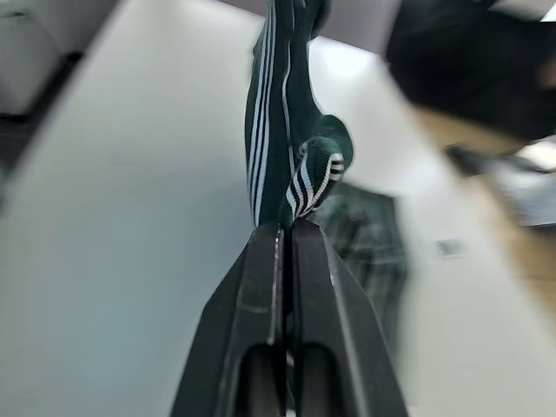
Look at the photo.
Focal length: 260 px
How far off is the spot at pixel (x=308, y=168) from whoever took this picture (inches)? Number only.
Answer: 3.6
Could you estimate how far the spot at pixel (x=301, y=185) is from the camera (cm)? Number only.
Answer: 9.2
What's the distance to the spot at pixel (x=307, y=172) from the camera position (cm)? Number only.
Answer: 9.1
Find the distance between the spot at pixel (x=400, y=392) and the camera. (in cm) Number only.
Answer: 4.9
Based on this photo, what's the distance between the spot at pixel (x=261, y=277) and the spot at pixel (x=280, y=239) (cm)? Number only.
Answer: 1.5
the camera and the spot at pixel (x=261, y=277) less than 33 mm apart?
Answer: No
